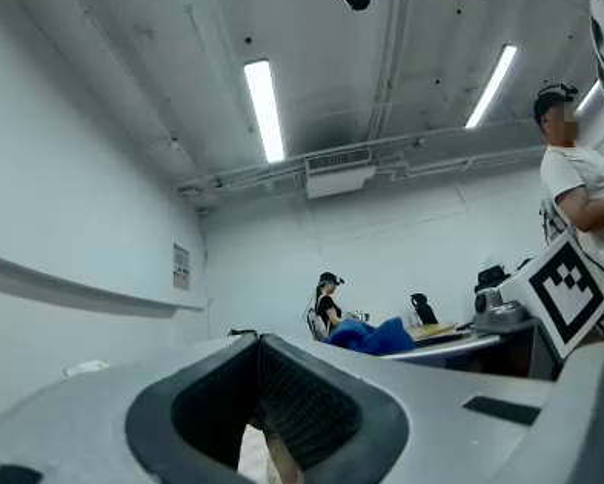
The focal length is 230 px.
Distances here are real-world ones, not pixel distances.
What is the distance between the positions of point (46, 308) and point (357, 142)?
3.995 m

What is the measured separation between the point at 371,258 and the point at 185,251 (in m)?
2.610

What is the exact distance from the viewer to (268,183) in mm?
3421

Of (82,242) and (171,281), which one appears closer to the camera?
(82,242)

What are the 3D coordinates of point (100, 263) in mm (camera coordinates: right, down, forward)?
(-1490, 198, 1343)

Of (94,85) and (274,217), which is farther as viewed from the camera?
(274,217)

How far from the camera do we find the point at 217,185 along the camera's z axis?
2.658 metres

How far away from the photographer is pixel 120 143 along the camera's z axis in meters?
1.699

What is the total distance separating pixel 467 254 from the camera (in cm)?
340.2

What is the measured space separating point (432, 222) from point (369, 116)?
1897 millimetres

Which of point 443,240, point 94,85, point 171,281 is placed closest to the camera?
point 94,85

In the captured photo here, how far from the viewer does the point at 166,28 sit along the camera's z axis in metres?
1.227

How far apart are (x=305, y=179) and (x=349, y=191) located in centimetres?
74.5

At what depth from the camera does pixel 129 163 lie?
72.36 inches

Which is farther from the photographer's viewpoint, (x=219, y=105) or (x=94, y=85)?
(x=219, y=105)

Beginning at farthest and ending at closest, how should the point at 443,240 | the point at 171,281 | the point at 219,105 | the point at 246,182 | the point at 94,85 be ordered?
the point at 443,240, the point at 246,182, the point at 171,281, the point at 219,105, the point at 94,85

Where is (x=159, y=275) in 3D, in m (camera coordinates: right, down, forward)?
(-1.467, 0.383, 2.118)

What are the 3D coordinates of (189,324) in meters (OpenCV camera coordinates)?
(-1.395, 1.099, 2.677)

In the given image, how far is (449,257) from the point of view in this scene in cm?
339.2

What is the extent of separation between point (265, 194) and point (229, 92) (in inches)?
72.57

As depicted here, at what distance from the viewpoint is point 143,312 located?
1.958 meters

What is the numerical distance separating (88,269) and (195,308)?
1743mm

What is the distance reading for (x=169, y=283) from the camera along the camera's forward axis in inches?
90.56
